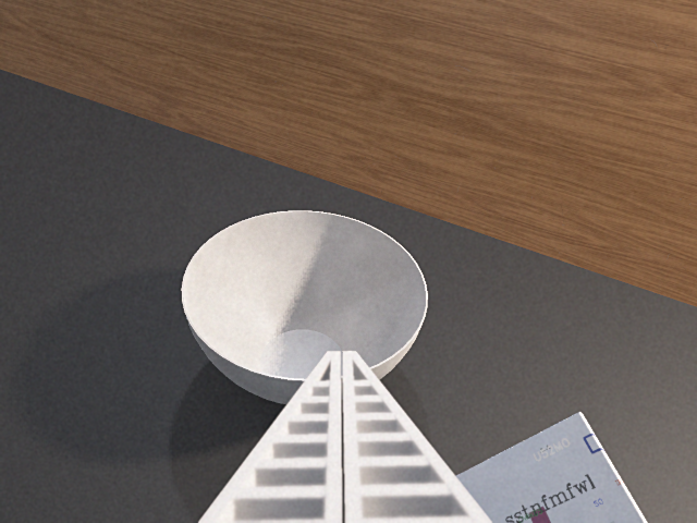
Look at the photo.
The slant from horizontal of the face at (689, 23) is 90°.
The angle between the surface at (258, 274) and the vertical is 30°.
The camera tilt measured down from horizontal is 40°.
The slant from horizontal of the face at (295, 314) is 46°.
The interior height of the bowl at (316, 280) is 94 mm.
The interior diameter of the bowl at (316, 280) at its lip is 175 mm.
